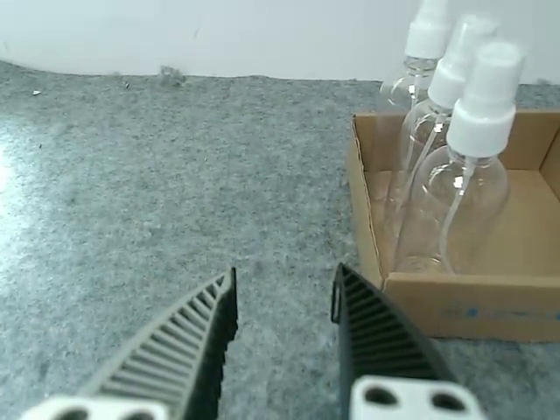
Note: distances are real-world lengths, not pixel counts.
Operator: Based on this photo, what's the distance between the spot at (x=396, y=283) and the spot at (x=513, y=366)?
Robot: Approx. 72 millimeters.
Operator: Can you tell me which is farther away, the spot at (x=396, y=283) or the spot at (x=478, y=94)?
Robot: The spot at (x=396, y=283).
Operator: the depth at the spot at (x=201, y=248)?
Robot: Approx. 265 millimeters.
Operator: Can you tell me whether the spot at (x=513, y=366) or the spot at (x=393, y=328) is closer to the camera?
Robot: The spot at (x=393, y=328).
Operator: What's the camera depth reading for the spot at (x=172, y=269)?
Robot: Approx. 254 millimeters.
